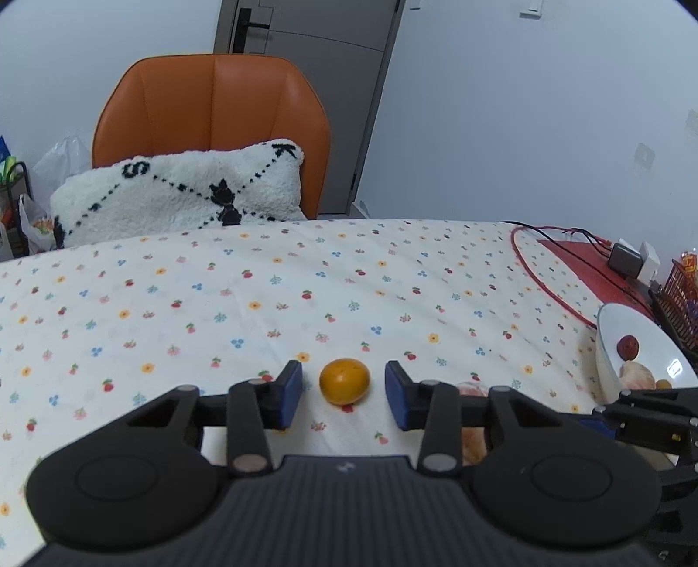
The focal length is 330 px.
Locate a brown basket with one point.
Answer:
(681, 301)

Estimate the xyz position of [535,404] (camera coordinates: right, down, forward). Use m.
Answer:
(0.057, 0.034, 0.082)

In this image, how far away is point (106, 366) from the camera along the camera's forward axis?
141mm

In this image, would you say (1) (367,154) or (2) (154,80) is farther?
(1) (367,154)

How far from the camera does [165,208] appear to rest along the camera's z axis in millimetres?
455

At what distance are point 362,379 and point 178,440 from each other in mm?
107

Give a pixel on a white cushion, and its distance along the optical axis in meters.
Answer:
(183, 192), 0.474 meters

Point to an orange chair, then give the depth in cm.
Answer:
(214, 109), 55.2 cm

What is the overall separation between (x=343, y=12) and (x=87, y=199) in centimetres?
148.3

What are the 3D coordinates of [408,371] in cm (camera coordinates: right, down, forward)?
(3.8, 4.8, 18.8)

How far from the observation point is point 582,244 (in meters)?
0.48

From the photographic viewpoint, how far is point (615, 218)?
2.043 ft

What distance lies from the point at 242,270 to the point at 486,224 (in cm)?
32.7

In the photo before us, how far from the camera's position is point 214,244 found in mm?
242

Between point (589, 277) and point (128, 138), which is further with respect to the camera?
point (128, 138)

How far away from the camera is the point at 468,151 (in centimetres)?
108.3

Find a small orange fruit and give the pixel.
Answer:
(345,380)

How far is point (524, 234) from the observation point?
42.2 cm

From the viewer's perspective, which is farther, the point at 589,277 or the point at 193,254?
the point at 589,277

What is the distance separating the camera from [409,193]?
1.45 metres

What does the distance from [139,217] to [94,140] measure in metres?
0.19
